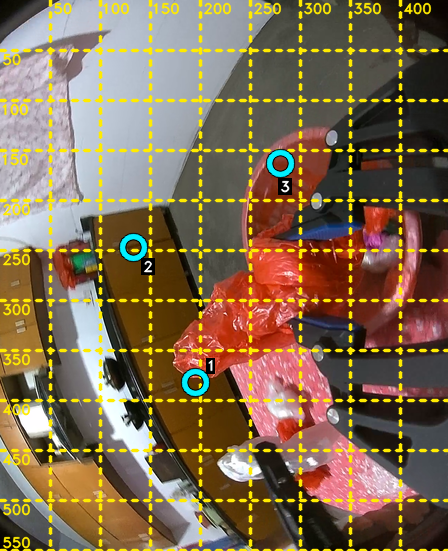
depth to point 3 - 0.28 m
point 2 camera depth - 1.70 m
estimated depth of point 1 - 1.56 m
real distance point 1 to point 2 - 1.23 m
